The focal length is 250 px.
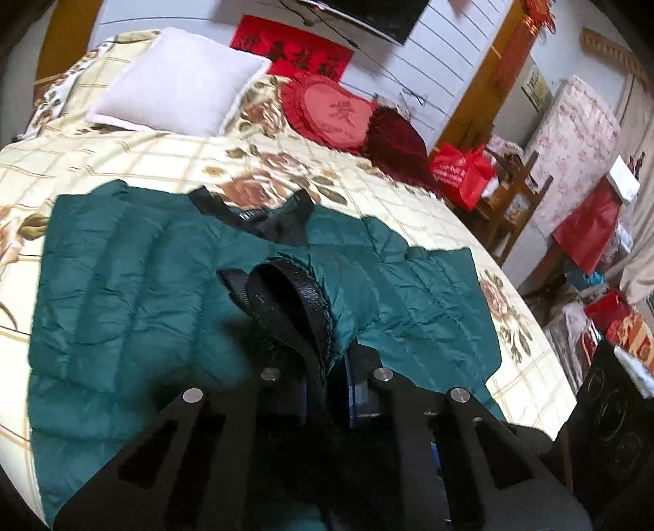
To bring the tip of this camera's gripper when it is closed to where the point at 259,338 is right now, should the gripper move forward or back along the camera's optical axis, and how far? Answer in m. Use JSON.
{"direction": "forward", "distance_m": 0.034}

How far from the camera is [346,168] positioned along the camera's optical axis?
2.174 feet

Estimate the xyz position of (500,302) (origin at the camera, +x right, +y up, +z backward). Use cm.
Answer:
(42.6, -8.3, -49.3)

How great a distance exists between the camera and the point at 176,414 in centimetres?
5.6

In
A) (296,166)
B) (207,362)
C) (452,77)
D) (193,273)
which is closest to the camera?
(207,362)

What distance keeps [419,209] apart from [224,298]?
64.0 centimetres

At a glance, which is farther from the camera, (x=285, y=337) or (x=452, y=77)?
(x=452, y=77)

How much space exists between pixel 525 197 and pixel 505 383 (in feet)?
4.182

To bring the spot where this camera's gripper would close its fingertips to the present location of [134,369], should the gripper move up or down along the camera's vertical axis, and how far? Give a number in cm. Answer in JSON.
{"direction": "down", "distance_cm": 2.9}

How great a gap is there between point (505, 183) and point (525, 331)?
0.955 metres

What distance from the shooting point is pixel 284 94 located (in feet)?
2.625

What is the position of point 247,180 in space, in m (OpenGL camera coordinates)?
(-0.134, 0.154, -0.413)

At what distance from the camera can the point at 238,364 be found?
14.9 centimetres

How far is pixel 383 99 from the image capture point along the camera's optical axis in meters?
0.983

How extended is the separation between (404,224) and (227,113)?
21.46 inches

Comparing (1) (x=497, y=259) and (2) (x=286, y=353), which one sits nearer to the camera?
(2) (x=286, y=353)

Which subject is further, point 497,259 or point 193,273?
point 497,259

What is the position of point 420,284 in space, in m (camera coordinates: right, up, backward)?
(0.096, -0.017, -0.237)

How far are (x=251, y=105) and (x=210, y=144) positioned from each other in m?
0.394

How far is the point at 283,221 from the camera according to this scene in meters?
0.293

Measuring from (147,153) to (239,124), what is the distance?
1.349ft

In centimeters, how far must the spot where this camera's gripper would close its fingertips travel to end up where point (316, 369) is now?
4.6

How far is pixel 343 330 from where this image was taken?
3.84 inches

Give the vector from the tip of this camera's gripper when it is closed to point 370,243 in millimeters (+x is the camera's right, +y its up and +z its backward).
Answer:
(67, 69, -225)

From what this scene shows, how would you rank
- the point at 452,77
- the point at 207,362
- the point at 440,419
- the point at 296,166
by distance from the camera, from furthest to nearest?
1. the point at 452,77
2. the point at 296,166
3. the point at 207,362
4. the point at 440,419

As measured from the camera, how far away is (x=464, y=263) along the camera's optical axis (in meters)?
0.306

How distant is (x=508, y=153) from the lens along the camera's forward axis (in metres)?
0.955
